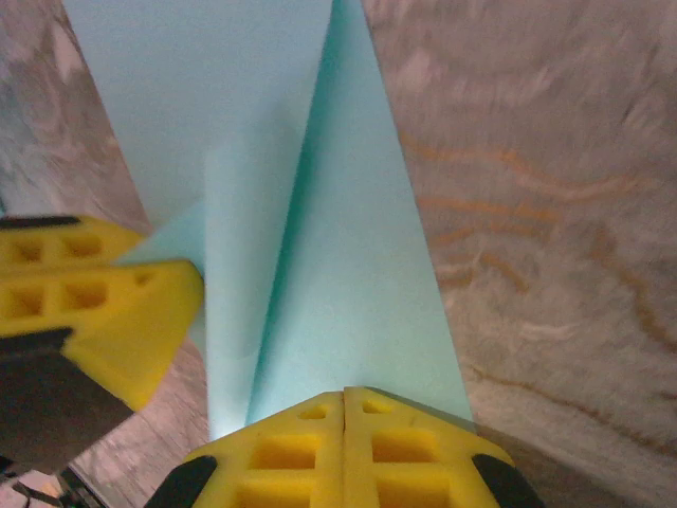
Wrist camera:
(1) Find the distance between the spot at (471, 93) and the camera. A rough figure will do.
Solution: Roughly 6 centimeters.
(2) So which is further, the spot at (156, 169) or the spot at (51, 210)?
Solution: Looks like the spot at (51, 210).
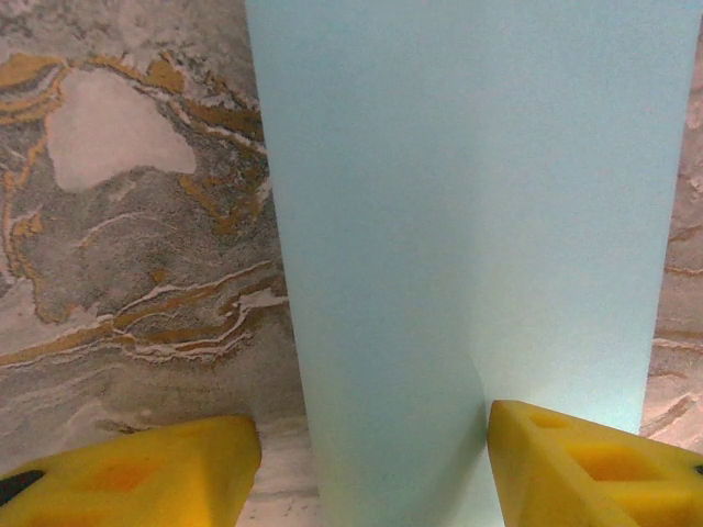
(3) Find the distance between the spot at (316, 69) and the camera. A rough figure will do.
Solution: Roughly 7 centimeters.
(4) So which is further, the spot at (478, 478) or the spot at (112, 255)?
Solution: Looks like the spot at (478, 478).
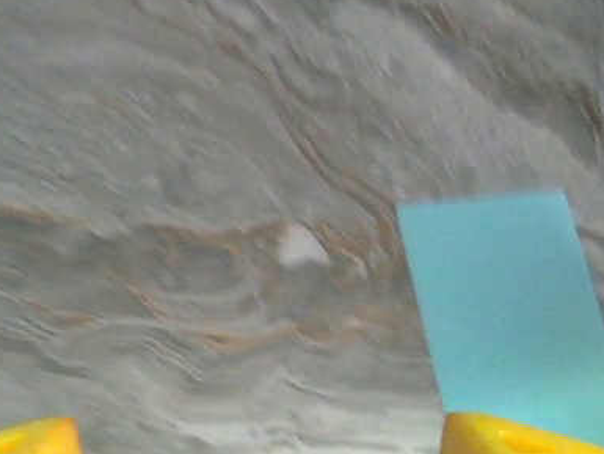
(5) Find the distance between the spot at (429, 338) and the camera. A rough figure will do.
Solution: Roughly 27 centimeters.
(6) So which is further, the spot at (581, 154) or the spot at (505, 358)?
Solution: Looks like the spot at (581, 154).
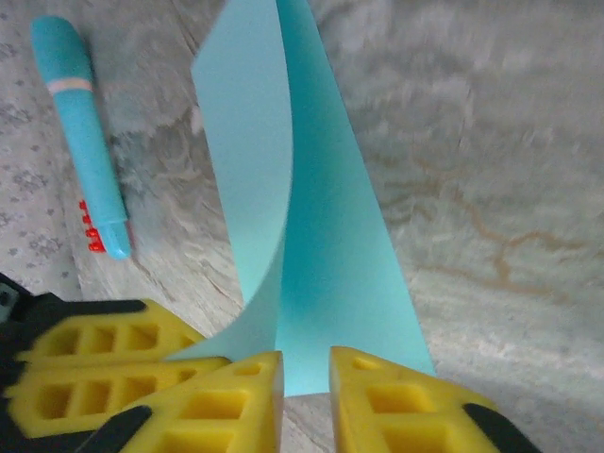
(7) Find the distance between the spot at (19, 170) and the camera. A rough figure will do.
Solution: Roughly 63 centimeters.
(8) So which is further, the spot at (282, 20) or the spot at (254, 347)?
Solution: Looks like the spot at (282, 20).
